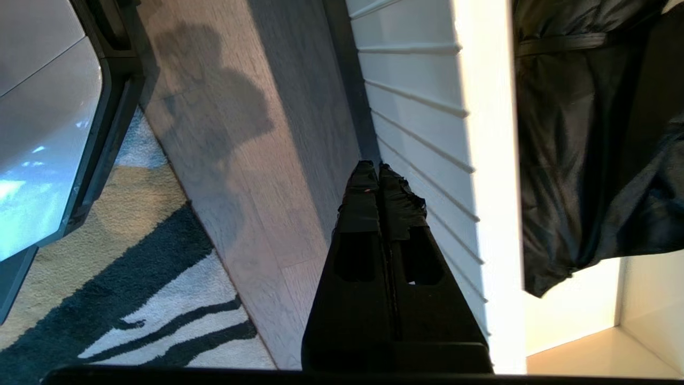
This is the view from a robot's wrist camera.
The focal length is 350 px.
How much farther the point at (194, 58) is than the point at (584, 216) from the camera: 26 cm.
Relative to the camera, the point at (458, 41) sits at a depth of 11 cm.
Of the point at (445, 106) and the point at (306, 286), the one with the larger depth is the point at (306, 286).
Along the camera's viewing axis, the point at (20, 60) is 22 cm out.
